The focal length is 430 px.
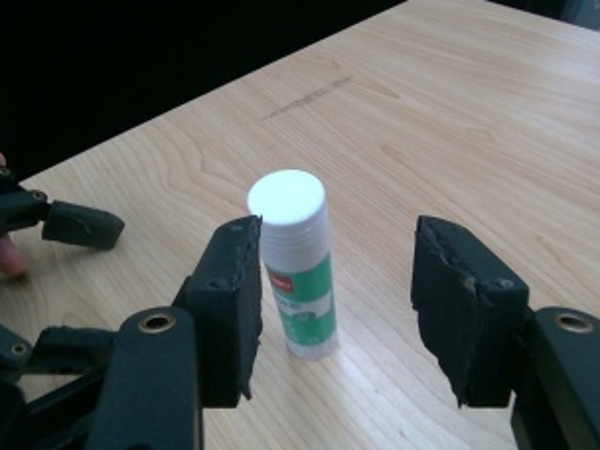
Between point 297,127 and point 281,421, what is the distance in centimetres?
21.3

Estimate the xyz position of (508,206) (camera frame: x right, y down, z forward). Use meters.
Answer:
(0.122, -0.011, 0.250)

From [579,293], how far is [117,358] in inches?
8.66

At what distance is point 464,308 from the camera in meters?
0.074

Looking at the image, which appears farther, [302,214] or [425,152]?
[425,152]

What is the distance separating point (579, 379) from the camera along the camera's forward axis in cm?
5.5

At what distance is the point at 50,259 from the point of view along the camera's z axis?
0.871 ft

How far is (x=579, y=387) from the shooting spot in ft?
0.177

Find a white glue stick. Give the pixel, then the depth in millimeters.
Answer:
[297, 275], 150 millimeters

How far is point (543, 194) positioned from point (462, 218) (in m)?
0.053

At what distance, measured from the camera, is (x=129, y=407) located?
52 mm

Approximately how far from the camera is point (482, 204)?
0.253 m

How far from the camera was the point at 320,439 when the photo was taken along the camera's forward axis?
17.7 cm

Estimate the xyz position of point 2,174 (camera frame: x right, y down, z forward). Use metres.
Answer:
(-0.157, -0.027, 0.226)

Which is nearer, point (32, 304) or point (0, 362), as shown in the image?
point (0, 362)

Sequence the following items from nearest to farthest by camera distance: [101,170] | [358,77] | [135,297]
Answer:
[135,297] → [101,170] → [358,77]

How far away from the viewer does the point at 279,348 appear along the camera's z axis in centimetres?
20.7

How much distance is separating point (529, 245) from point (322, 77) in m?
0.224
